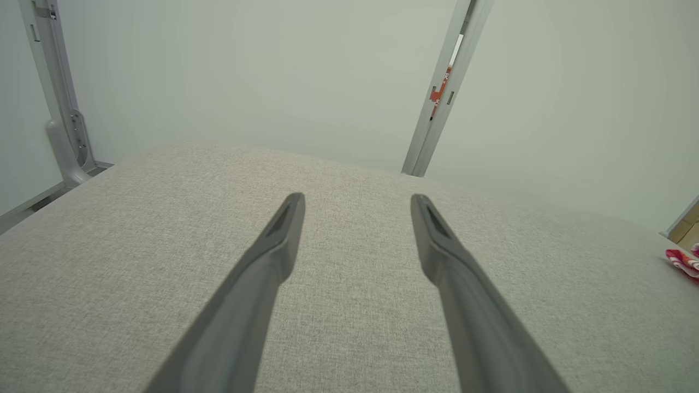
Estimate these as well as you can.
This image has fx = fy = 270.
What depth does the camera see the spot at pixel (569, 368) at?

The spot at pixel (569, 368) sits about 22 centimeters away.

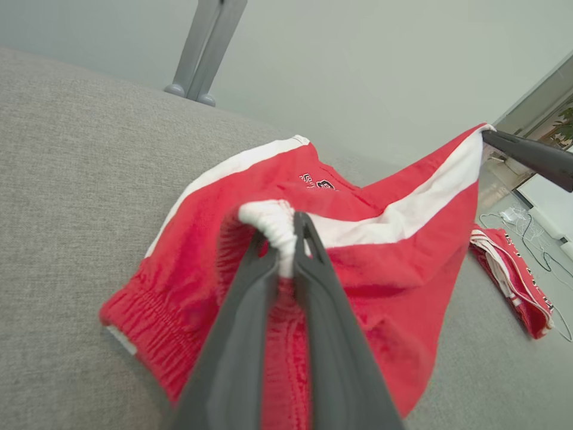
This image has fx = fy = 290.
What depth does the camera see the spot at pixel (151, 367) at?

The spot at pixel (151, 367) sits about 13 centimeters away.

